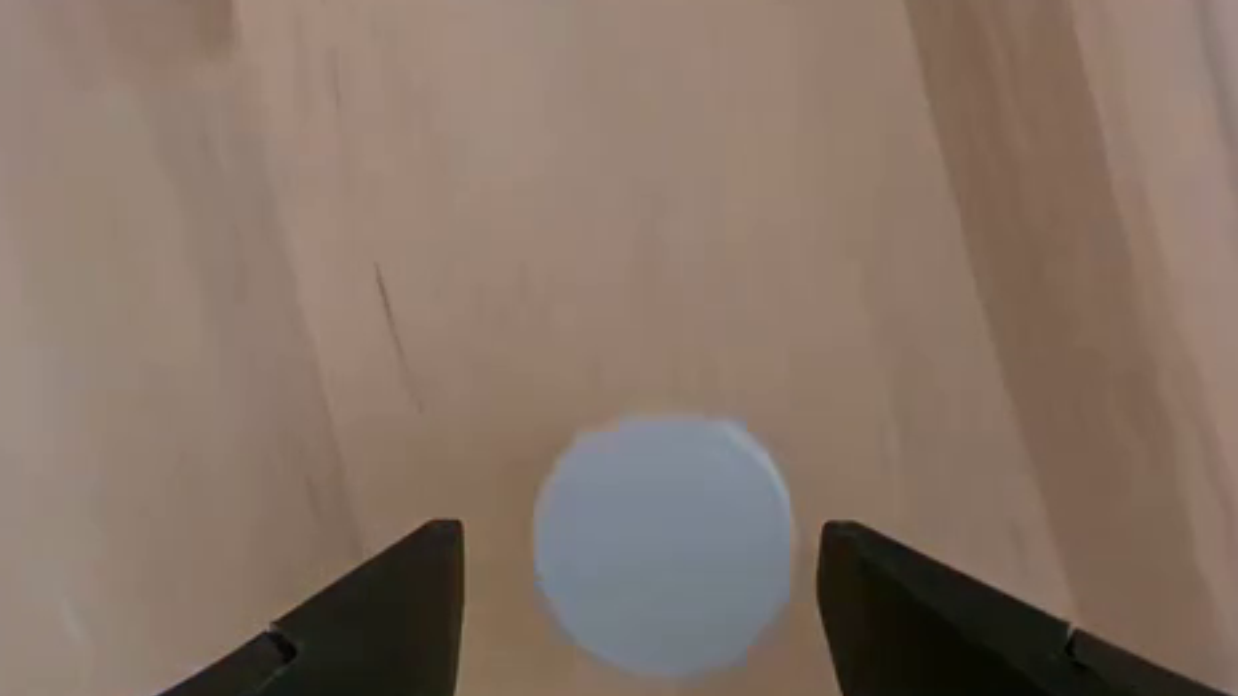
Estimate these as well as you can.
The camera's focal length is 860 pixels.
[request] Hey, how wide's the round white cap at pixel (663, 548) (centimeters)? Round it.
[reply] About 3 centimeters, judging by the image.
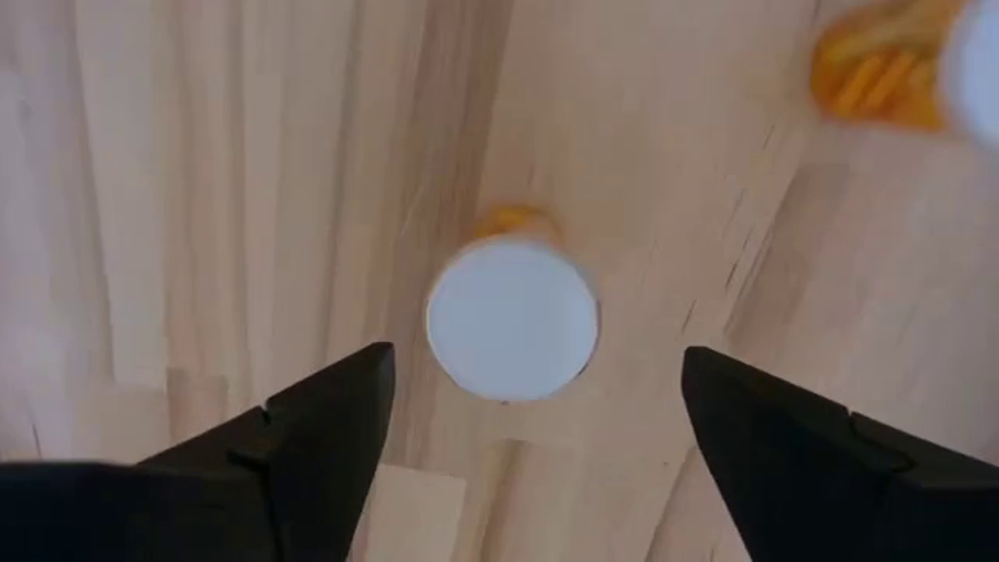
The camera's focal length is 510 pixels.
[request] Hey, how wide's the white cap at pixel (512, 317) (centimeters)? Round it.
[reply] About 5 centimeters, judging by the image.
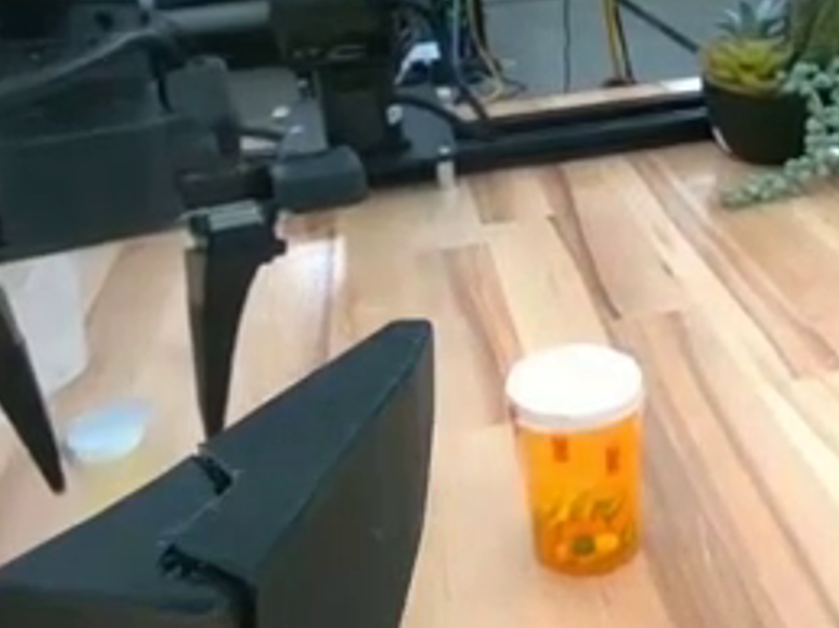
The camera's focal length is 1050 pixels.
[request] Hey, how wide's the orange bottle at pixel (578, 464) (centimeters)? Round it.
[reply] About 4 centimeters, judging by the image.
